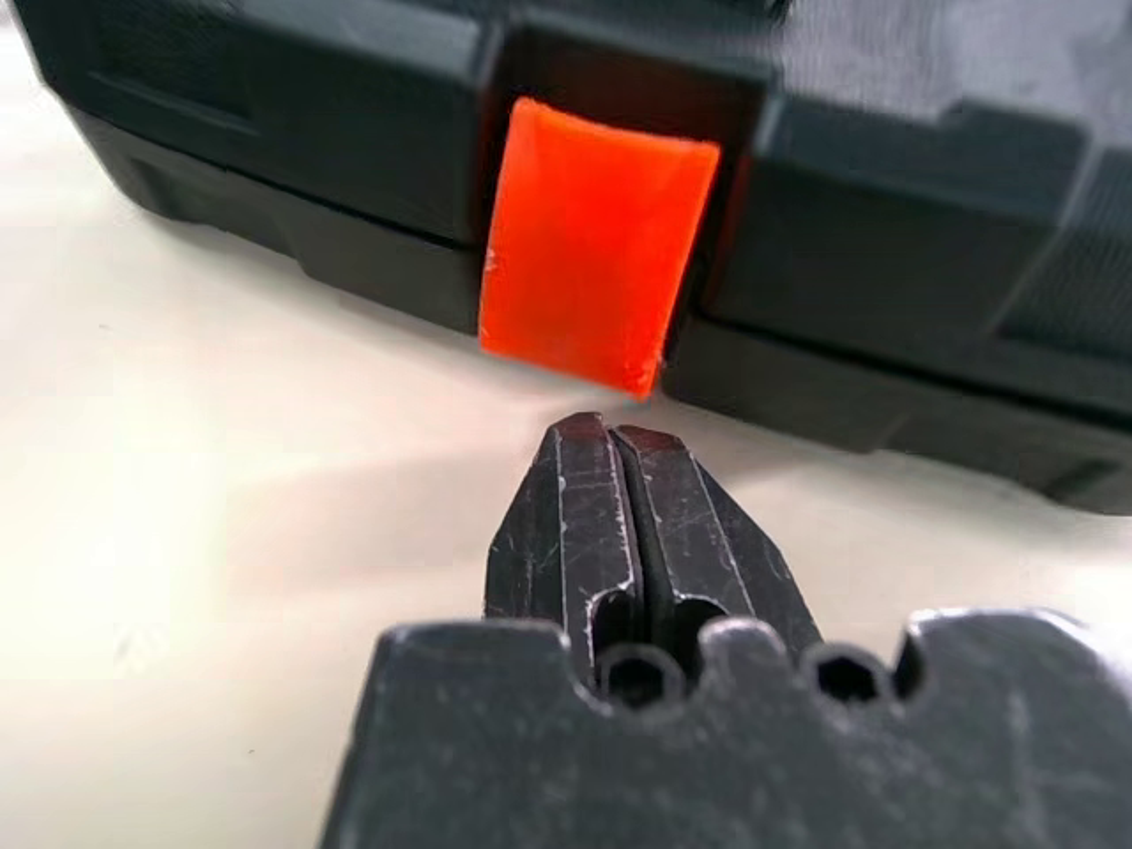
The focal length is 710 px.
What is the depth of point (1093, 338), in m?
0.092
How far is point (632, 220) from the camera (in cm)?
8.7
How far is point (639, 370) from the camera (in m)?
0.098
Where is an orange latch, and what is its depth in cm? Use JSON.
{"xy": [598, 243], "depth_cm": 9.0}
